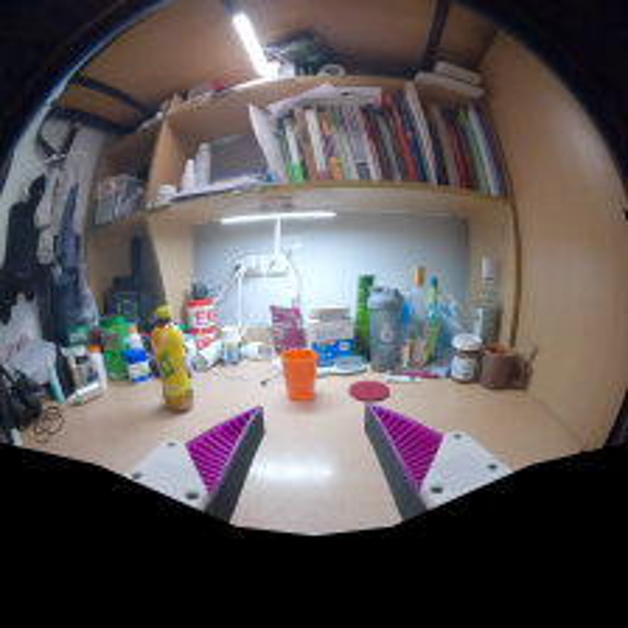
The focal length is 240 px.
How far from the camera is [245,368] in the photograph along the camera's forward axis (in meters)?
0.664

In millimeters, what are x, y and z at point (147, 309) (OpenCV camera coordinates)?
(-626, -11, 753)

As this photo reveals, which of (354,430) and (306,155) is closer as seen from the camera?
(354,430)

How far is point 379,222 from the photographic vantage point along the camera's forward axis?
839 mm

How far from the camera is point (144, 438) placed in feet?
0.980

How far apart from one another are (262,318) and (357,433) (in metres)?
0.654

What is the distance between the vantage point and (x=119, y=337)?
492 millimetres

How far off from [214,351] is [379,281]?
2.028 feet

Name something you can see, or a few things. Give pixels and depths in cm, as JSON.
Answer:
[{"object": "yellow bottle", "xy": [172, 363], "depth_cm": 39.7}, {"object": "orange cup", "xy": [298, 371], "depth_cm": 47.8}, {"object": "red lid", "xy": [368, 391], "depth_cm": 51.6}, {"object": "small dark jar", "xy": [469, 360], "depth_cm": 49.9}]

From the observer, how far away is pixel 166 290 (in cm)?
66.4

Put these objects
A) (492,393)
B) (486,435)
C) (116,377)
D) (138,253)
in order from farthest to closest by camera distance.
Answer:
1. (138,253)
2. (116,377)
3. (492,393)
4. (486,435)

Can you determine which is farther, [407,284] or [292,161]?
[407,284]

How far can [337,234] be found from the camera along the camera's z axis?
860mm

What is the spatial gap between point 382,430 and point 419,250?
2.842ft

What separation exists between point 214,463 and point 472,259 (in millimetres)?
900

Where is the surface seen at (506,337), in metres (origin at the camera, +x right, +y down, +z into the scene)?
(0.549, 0.073, 0.541)

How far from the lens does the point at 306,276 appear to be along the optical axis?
898mm

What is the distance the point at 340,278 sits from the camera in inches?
35.07
